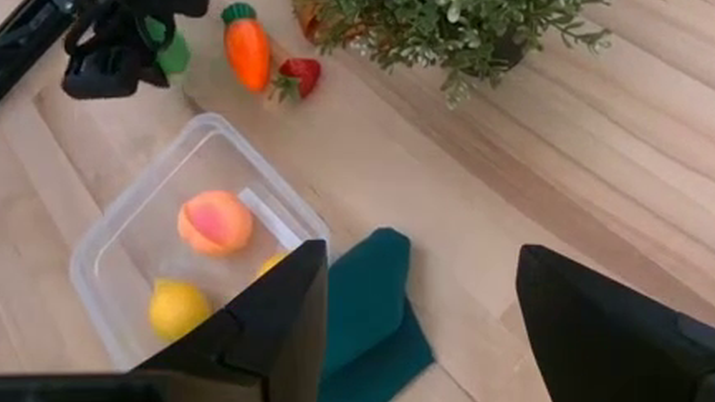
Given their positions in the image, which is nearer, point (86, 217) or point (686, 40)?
point (686, 40)

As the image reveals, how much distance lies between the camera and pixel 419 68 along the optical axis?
0.44 meters

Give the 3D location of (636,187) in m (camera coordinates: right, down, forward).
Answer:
(0.181, -0.009, 0.346)

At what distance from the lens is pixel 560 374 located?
0.09m

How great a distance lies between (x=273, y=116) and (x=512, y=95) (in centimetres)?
20.5

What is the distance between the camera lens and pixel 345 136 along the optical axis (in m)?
0.44

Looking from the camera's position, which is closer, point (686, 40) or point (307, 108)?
point (686, 40)

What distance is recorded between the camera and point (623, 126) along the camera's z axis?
361 mm

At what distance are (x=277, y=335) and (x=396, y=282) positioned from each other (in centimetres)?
29.2

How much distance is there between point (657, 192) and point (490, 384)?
16.2 cm

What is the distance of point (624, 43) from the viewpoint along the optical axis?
378mm

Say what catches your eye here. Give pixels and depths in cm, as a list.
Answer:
- peach (215, 222): 41.3 cm

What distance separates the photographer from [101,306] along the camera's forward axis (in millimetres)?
405

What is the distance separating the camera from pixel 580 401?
0.09 m

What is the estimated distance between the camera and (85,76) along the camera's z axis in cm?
39.6

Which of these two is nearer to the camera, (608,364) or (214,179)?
(608,364)

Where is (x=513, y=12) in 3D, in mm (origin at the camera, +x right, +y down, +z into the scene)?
(79, -95, 266)

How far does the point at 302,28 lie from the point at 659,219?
329mm
